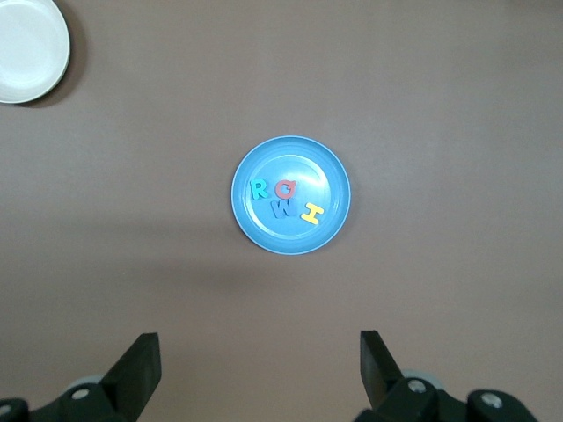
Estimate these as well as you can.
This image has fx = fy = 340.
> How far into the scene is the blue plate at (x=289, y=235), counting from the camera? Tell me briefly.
Looking through the camera, the blue plate at (x=289, y=235) is about 584 millimetres away.
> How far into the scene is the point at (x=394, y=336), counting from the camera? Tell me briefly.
Looking through the camera, the point at (x=394, y=336) is about 601 millimetres away.
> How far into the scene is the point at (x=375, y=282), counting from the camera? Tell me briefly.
Looking through the camera, the point at (x=375, y=282) is about 595 millimetres away.
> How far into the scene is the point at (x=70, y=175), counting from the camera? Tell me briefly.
Looking through the camera, the point at (x=70, y=175) is about 591 millimetres away.
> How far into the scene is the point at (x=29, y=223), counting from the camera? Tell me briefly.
Looking through the camera, the point at (x=29, y=223) is about 598 millimetres away.
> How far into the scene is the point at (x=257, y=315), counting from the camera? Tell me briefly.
Looking through the camera, the point at (x=257, y=315) is about 603 millimetres away.
